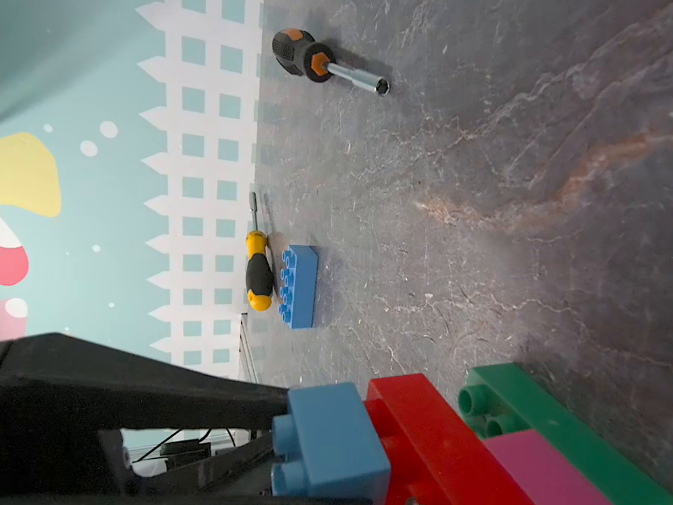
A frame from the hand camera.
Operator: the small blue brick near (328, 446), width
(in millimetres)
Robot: 30 mm.
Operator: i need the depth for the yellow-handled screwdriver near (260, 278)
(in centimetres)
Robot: 53.1 cm.
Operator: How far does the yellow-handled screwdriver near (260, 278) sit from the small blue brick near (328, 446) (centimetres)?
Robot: 45.7 cm.
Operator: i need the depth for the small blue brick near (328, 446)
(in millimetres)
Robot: 104 mm.
